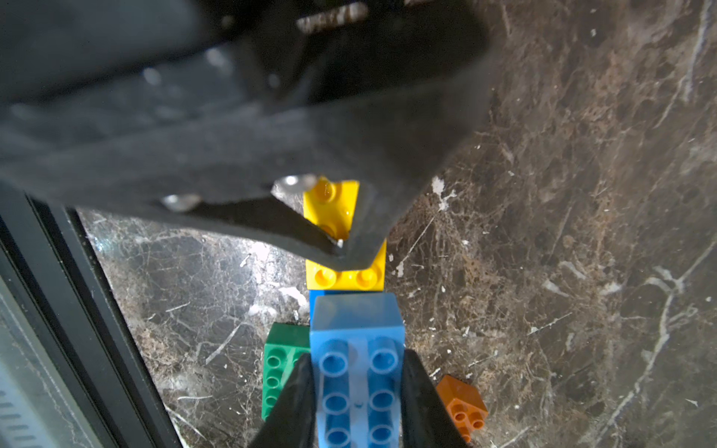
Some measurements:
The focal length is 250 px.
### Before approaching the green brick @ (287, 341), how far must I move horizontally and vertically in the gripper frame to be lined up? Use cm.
Aligning the claw with the green brick @ (287, 341) in the gripper's frame takes 4.7 centimetres to the left and 5.0 centimetres down.

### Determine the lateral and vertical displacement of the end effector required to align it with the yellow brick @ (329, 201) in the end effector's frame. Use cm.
Move 1.1 centimetres to the left and 5.3 centimetres up.

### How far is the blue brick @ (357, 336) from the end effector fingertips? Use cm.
About 1.8 centimetres straight-line.

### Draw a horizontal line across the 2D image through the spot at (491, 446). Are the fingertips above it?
Yes.

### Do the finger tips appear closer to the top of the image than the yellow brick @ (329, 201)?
No.

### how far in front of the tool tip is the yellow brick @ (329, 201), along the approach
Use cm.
2.4 centimetres forward.

